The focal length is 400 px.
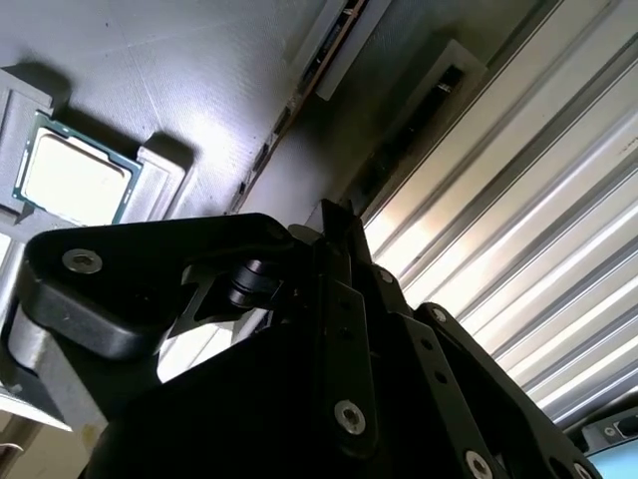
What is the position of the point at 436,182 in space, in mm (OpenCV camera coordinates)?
(50, -24, 169)

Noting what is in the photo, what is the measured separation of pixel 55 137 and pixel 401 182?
13.1 cm

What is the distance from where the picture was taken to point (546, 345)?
0.728 feet

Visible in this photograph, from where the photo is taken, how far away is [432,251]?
7.35 inches

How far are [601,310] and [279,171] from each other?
0.188 meters

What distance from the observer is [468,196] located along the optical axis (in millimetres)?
173

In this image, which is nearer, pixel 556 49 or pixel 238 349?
pixel 238 349

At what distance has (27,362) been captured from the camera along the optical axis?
73 mm

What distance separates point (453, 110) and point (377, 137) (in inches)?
1.21

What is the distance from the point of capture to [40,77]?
0.431ft

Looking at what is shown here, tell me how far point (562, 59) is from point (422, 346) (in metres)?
0.127

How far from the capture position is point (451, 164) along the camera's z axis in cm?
16.5

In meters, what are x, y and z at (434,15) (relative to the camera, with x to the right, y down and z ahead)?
(0.039, -0.075, 0.132)

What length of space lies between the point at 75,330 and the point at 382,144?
122 mm

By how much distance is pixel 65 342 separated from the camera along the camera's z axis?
0.068 meters

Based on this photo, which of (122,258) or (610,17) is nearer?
(122,258)

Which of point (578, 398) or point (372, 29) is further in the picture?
point (578, 398)

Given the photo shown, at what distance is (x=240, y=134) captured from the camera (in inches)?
5.78

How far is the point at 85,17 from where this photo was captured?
126 mm

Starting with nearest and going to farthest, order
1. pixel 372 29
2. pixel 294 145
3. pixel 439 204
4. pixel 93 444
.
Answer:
pixel 93 444 → pixel 372 29 → pixel 294 145 → pixel 439 204

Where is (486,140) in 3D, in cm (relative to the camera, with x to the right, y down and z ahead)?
(6.9, -4.0, 16.0)

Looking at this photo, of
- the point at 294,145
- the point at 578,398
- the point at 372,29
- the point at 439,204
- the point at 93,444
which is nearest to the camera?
the point at 93,444

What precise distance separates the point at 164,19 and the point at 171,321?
10.4 cm
